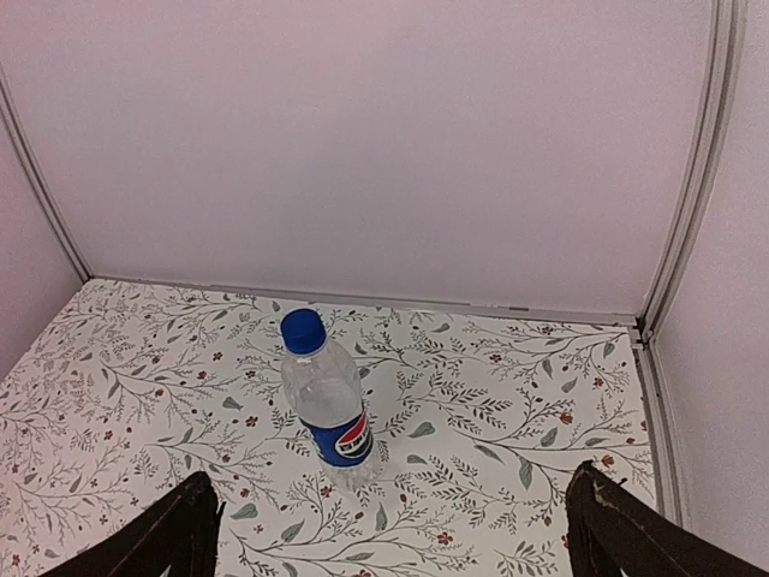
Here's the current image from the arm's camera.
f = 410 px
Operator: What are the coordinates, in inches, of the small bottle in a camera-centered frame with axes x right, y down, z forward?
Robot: -1.9, 2.7, 11.5
